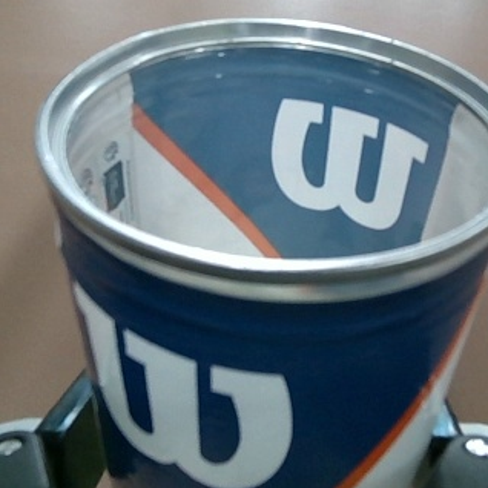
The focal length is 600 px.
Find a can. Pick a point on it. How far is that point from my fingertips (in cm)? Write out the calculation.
Where the fingertips would meet: at (260, 403), depth ~ 16.4 cm
Can: at (287, 195), depth ~ 15.2 cm
Forward = object depth - fingertip depth = 15.2 - 16.4 = -1.2 cm
Right of the fingertips ~ 0.8 cm
Down from the fingertips ~ -5.8 cm
Total distance = sqrt(forward**2 + right**2 + down**2) = sqrt((-1.2)**2 + 0.8**2 + (-5.8)**2) = 6.0 cm
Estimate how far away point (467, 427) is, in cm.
14.5
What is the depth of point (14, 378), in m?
0.280
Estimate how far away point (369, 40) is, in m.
0.135
